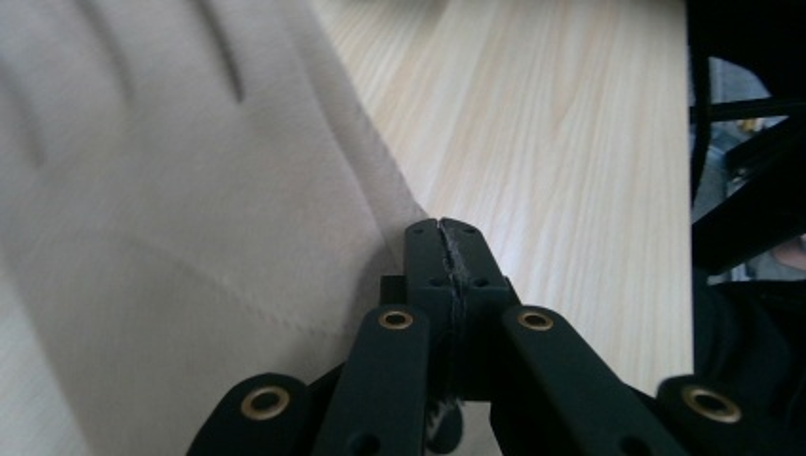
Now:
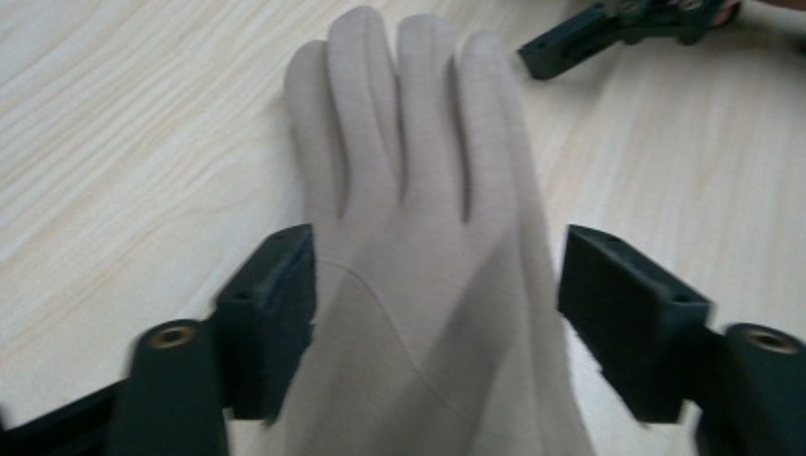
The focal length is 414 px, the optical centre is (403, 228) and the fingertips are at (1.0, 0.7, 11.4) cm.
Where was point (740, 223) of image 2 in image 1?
[598, 164]
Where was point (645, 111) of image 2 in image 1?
[495, 36]
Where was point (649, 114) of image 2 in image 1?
[499, 40]
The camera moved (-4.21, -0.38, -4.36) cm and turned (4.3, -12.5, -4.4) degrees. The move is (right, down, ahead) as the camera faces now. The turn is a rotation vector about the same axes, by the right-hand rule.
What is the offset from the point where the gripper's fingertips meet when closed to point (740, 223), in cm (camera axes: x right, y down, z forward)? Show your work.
Match in image 1: (598, 164)
Lens distortion: small, but there's too little parallax to triangulate reliably
Depth ≈ 18.8 cm
Right of the camera ≈ 15.5 cm
Down from the camera ≈ -0.2 cm
Offset = (right, down, depth) − fingertips = (15.5, -0.2, 18.8) − (1.0, 0.7, 11.4) = (14.5, -0.9, 7.4) cm
Between the fingers? no
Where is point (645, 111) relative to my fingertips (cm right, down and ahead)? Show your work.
Match in image 1: (495, 36)
Lens distortion: small
Without the rotation = (495, 36) rotated by (-4.3, 12.5, 4.4) degrees = (606, 71)
Disparity in y = 71 − 111 = -40 px
Pixels from centre = 71 − 228 = -157 px
Depth = (focal length × move down − pixels from centre × move ahead) ÷ disparity = (414 × (-0.38) − (-157) × (-4.36)) ÷ (-40) = (-157.32 − 684.52) ÷ (-40) = -841.84 ÷ (-40) = 21.0 cm
Right of the camera ≈ 12.4 cm
Down from the camera ≈ -6.0 cm
Offset = (right, down, depth) − fingertips = (12.4, -6.0, 21.0) − (1.0, 0.7, 11.4) = (11.4, -6.7, 9.6) cm
Between the fingers? no
